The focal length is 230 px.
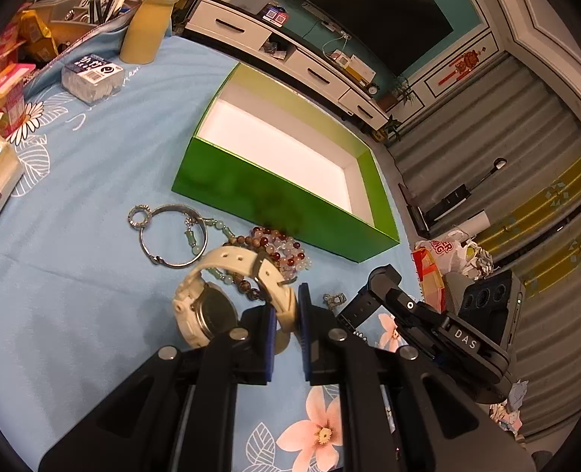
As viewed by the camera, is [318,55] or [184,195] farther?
[318,55]

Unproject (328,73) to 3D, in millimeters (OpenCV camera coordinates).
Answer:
(316, -1323, 1534)

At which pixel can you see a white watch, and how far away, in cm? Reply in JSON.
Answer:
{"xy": [212, 312], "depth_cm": 12.2}

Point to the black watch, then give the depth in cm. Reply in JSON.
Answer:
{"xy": [366, 297], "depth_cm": 19.1}

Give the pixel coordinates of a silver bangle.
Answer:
(174, 233)

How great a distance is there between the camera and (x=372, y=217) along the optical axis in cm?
33.9

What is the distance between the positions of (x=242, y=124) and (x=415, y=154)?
2609 millimetres

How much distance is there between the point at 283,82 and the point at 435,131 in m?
1.79

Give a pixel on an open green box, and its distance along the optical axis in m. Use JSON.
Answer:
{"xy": [287, 214], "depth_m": 0.231}

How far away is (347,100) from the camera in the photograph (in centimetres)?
179.0

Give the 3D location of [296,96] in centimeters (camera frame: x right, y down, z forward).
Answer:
(1.0, -21.1, 30.4)

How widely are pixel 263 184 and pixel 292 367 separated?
0.17 metres

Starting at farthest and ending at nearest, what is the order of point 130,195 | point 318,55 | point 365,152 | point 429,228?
point 429,228
point 318,55
point 365,152
point 130,195

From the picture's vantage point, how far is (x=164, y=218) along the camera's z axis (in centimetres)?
18.3

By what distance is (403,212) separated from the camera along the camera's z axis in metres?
1.90

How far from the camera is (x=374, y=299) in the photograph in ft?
0.61

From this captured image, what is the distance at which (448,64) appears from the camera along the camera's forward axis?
4.979ft

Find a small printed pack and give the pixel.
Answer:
(93, 79)

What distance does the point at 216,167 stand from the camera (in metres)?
0.18

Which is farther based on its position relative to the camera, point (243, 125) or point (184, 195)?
point (243, 125)

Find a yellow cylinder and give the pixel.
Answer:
[144, 30]

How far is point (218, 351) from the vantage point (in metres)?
0.07

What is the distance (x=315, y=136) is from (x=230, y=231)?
0.25 metres
